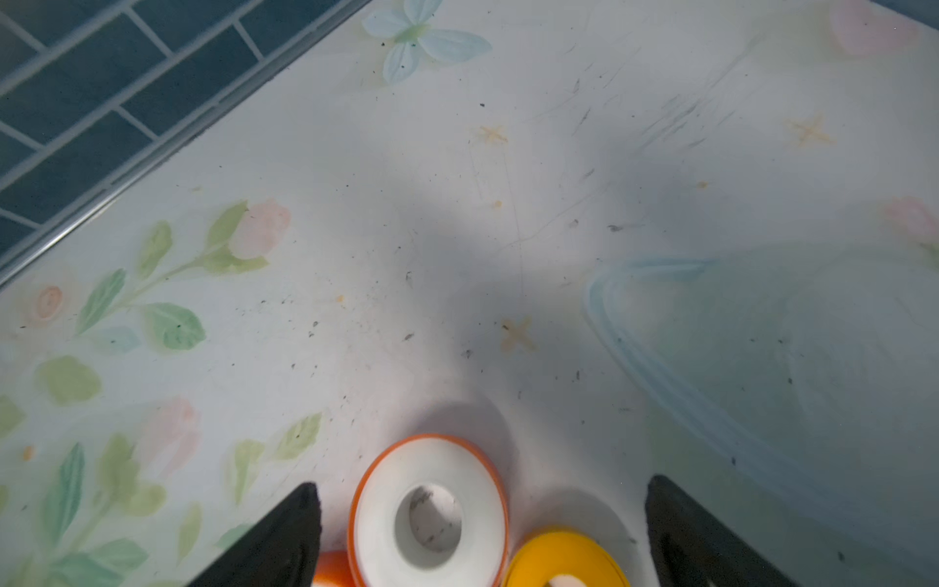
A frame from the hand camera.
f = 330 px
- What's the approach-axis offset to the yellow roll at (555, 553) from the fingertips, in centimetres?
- 2.1 centimetres
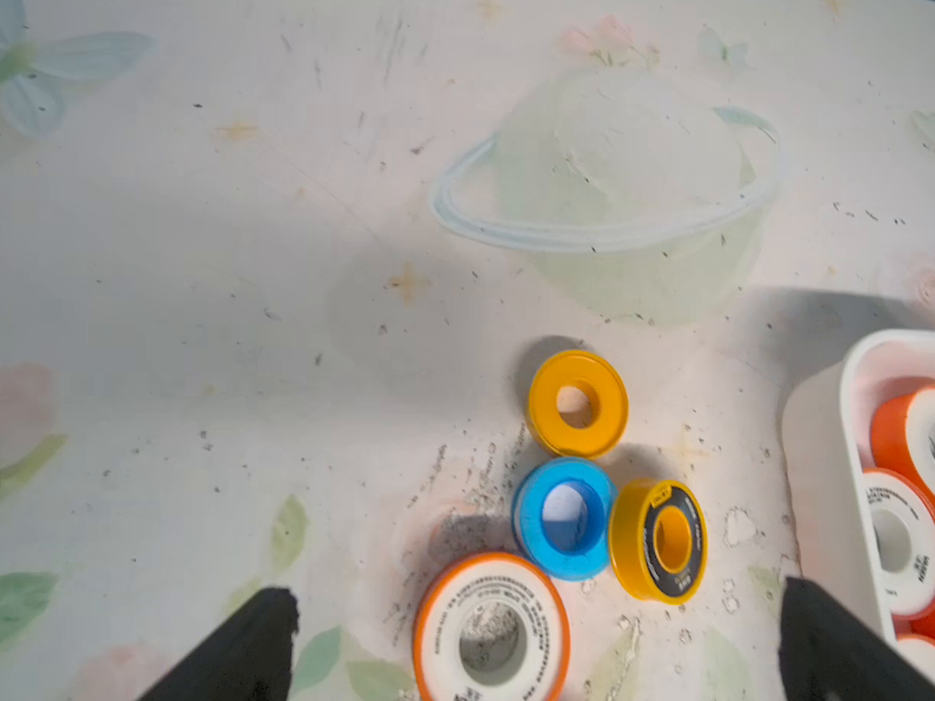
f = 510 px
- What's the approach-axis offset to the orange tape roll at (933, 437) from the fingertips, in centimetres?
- 19.2 centimetres
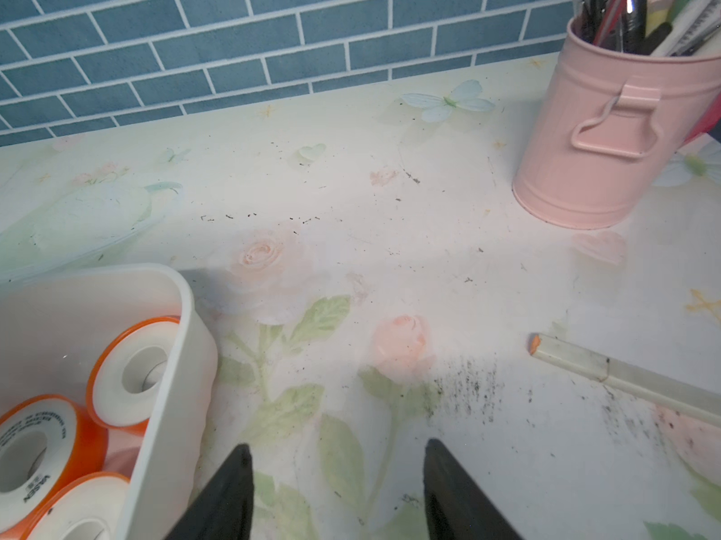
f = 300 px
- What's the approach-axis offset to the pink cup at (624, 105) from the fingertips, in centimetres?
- 14.3 centimetres
